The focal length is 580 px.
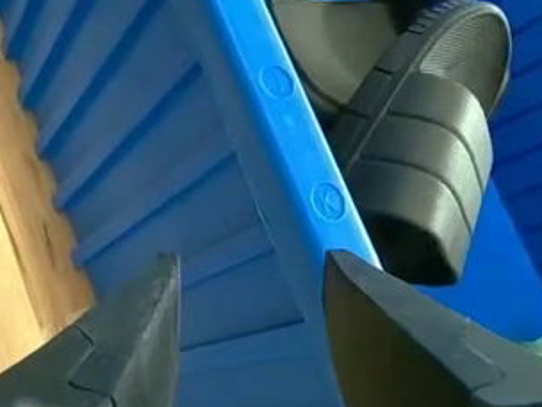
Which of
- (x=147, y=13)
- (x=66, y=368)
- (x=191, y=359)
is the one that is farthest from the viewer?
(x=191, y=359)

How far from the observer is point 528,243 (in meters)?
0.54

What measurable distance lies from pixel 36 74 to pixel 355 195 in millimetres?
169

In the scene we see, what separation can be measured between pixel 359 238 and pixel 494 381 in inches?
3.01

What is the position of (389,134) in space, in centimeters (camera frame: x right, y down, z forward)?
(5.2, -3.1, 26.8)

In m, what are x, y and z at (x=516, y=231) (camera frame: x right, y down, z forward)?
(0.215, 0.024, 0.544)

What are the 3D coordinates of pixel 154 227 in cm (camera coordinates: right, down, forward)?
(-4.7, 0.9, 22.7)

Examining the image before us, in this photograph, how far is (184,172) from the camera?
198 millimetres

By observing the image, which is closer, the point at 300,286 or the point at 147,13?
the point at 300,286

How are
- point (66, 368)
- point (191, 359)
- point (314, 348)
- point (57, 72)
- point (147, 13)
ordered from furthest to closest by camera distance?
1. point (57, 72)
2. point (191, 359)
3. point (147, 13)
4. point (314, 348)
5. point (66, 368)

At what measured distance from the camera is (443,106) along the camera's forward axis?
0.27 metres

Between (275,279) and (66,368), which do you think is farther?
(275,279)

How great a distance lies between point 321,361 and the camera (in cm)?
16.2

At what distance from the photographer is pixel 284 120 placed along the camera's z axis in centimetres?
14.1

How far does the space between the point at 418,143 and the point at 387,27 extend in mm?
165

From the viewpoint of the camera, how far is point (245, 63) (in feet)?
0.46

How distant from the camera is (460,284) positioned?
1.558 feet

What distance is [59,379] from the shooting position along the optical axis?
0.06m

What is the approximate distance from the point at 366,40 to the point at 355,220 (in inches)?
10.53

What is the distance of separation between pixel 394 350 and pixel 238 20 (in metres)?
0.09

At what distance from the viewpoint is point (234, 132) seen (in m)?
0.15

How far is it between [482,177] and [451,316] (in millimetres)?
228

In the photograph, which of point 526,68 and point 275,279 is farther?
point 526,68
